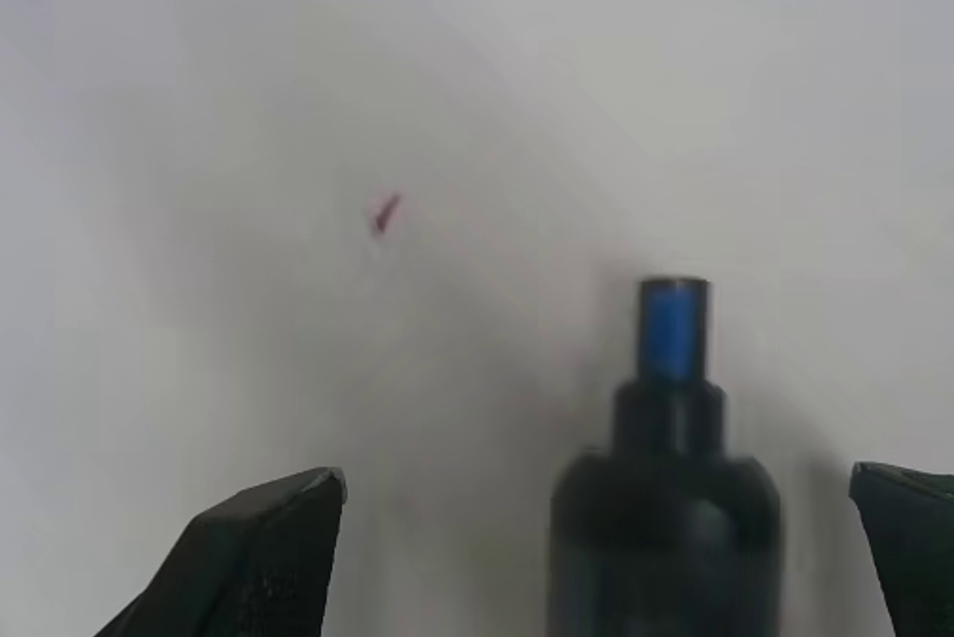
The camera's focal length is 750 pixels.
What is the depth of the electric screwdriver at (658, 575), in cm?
10.7
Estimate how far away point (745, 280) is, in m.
0.117
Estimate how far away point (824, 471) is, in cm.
11.6
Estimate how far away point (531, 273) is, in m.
0.125
